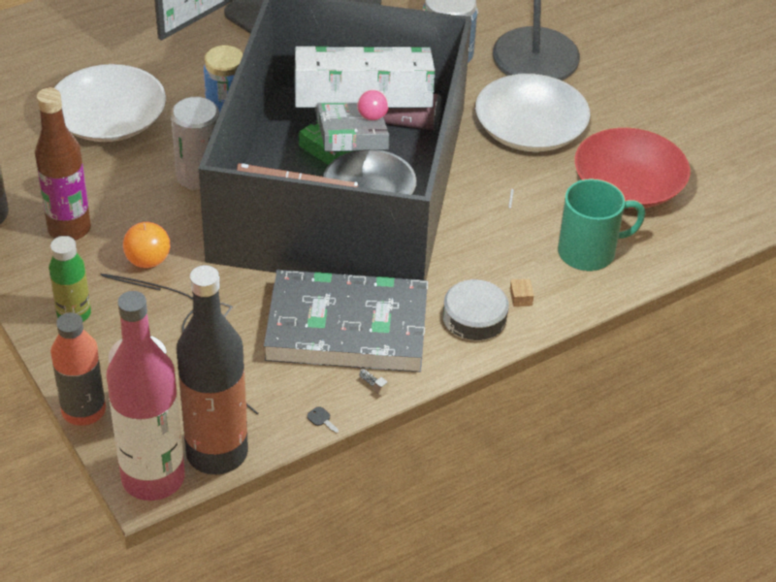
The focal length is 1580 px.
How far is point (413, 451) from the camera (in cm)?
311.1
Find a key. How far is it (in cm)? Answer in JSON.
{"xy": [321, 418], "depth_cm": 195.3}
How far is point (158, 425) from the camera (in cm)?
177.0
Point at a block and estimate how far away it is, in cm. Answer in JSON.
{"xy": [521, 292], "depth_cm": 209.3}
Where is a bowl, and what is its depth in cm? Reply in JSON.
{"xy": [111, 102], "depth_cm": 236.6}
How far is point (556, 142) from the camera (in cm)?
233.2
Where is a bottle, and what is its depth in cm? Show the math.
Pixel: (69, 279)
Opposite edges: (51, 282), (86, 277)
Span in pixels = sqrt((86 - 51)^2 + (282 - 277)^2) = 35 px
True span: about 4.3 cm
Distance from the camera = focal length * true span / span in pixels = 1580 * 4.3 / 35 = 194.1 cm
